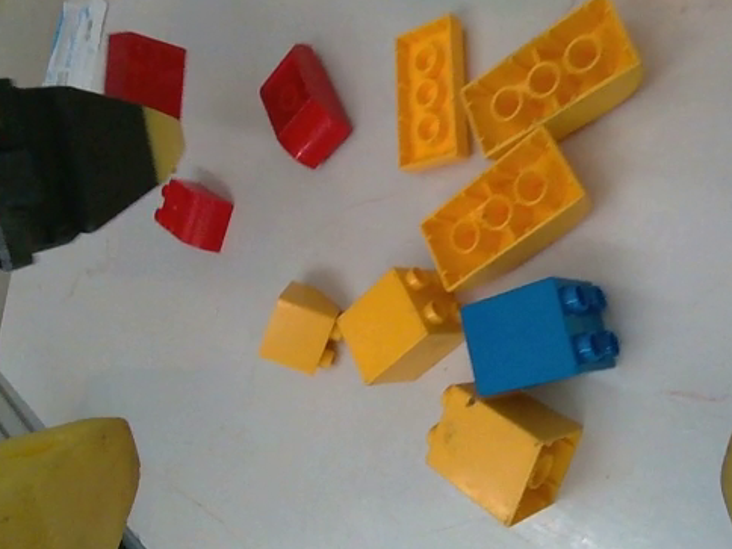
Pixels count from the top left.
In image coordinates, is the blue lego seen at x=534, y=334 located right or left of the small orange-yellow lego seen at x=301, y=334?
right
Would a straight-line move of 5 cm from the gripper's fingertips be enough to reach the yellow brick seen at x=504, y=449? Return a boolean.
False
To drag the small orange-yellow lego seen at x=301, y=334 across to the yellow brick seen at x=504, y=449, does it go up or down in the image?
down
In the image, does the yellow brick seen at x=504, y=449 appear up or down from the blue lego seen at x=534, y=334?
down
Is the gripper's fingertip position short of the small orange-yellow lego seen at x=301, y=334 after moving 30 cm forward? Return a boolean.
False
